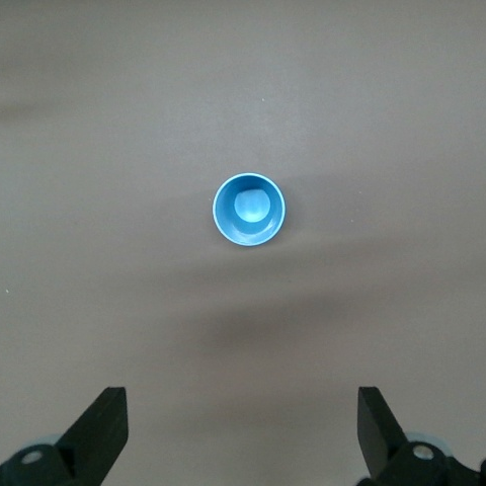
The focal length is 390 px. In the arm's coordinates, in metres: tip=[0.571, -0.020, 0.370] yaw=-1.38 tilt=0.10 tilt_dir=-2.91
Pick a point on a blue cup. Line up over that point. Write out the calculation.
Blue cup: pixel (248, 203)
Spot straight below the gripper: (259, 240)
Offset right in the picture ≈ -0.014 m
Offset up in the picture ≈ 0.052 m
Picture right, in the arm's axes = (cos(yaw), sin(yaw)) = (cos(-1.38), sin(-1.38)) = (0.190, -0.982)
Picture up, in the arm's axes = (-sin(yaw), cos(yaw)) = (0.982, 0.190)
Move = offset right × picture right + offset up × picture up = -0.014 × (0.190, -0.982) + 0.052 × (0.982, 0.190) = (0.048, 0.024) m
Target = tip + move = (0.571, -0.020) + (0.048, 0.024) = (0.619, 0.004) m
Distance to move = √(0.048² + 0.024²) = 0.054 m
Lined up already (within 0.02 m)? 0.054 ≥ 0.02, so no
